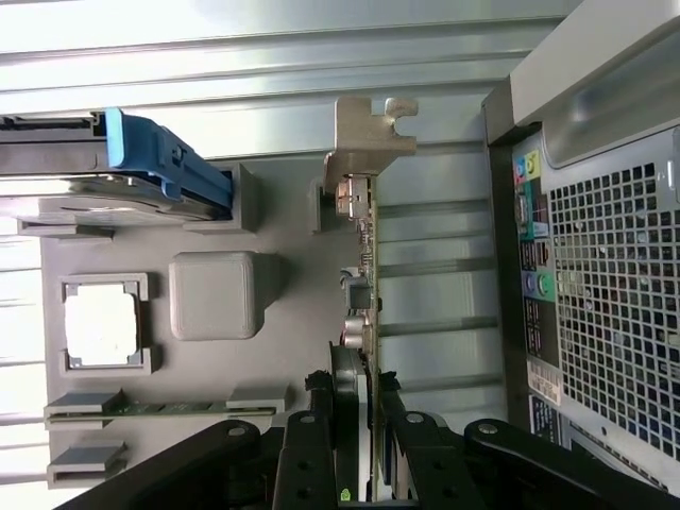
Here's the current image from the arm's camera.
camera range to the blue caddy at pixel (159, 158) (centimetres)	12.8
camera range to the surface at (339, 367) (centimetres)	14.4
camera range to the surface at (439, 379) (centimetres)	28.4
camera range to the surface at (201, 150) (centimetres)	28.0
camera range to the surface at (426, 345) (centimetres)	28.4
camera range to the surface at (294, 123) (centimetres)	28.1
